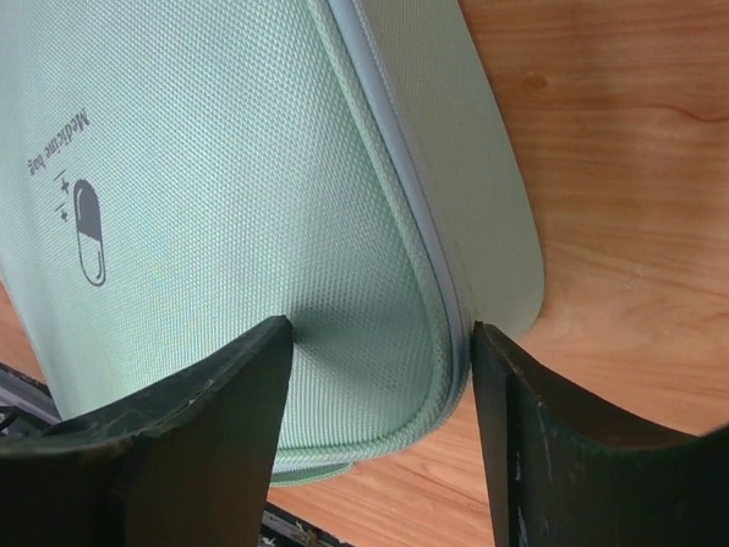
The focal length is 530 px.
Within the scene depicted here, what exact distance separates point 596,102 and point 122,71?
0.16m

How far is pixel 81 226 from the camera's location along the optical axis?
202 mm

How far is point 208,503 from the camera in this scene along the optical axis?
8.6cm

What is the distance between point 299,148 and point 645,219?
0.13m

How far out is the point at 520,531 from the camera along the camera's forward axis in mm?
78

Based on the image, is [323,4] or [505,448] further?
[323,4]

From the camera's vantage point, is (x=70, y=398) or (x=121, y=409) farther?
(x=70, y=398)

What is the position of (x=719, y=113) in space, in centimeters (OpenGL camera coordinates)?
(11.5, 5.2, -16.0)

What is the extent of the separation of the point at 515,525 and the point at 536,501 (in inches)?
0.64

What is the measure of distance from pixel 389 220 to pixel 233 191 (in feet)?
0.16

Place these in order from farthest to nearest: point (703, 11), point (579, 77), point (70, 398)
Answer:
point (70, 398) > point (579, 77) > point (703, 11)

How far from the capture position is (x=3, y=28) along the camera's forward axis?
21.7 cm

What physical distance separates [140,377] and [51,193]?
0.266ft

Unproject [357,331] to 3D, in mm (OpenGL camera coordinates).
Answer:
(-1, -15, -138)

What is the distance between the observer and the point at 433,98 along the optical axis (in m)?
0.16

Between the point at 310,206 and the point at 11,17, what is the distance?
166 millimetres

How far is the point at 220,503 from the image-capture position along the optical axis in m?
0.09

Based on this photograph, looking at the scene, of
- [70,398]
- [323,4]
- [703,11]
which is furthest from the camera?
[70,398]

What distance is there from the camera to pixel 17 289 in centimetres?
26.3

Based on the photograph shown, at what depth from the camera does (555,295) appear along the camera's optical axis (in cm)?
20.7

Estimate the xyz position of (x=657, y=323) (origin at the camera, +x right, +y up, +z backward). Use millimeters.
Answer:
(108, -19, -186)

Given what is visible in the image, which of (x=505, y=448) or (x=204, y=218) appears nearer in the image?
(x=505, y=448)

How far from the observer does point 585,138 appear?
0.611 ft
